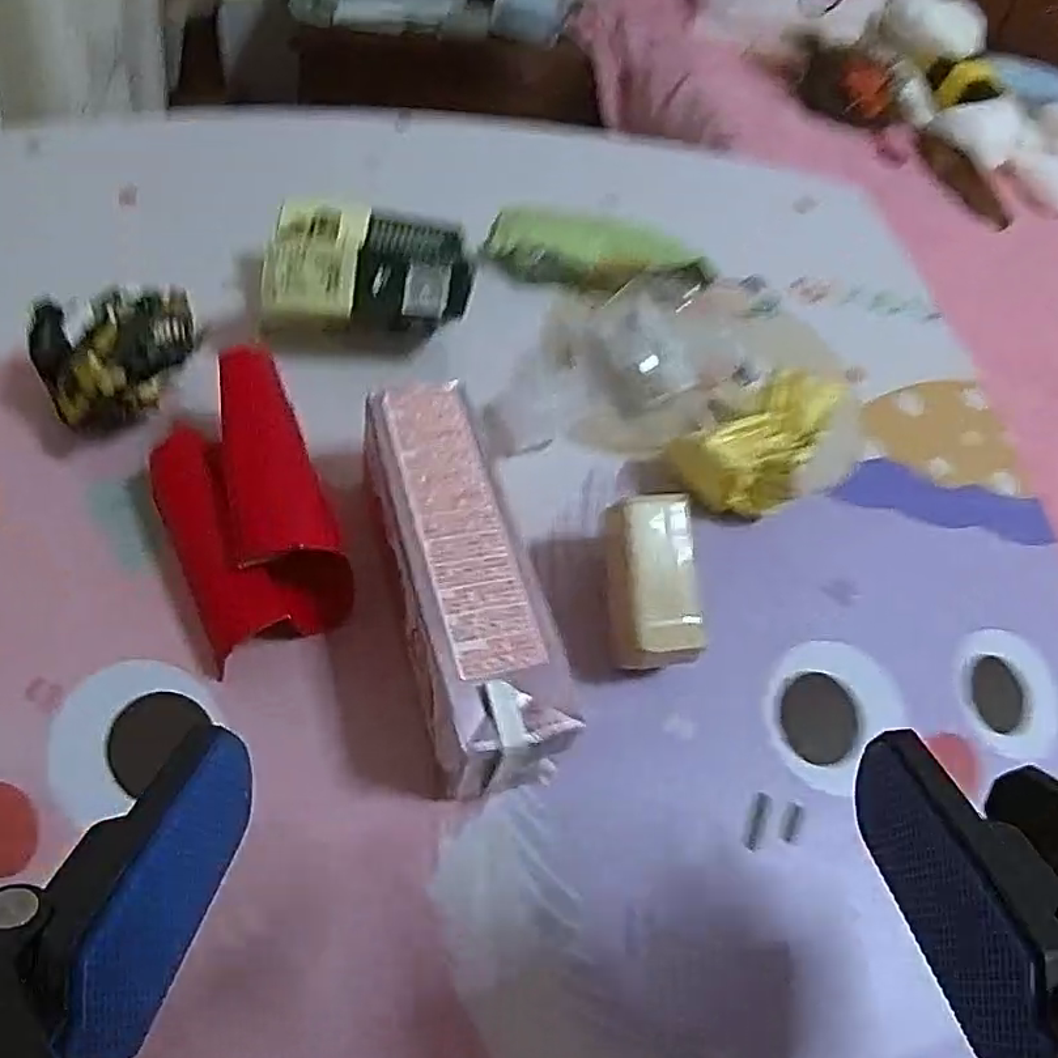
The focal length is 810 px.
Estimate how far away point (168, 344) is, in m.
0.303
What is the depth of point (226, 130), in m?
0.463
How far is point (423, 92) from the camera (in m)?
1.037
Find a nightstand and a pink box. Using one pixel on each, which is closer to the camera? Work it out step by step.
Nightstand: at (347, 68), depth ~ 99.3 cm
Pink box: at (485, 646), depth ~ 24.3 cm
Comparison: 24.3 < 99.3
Closer: pink box
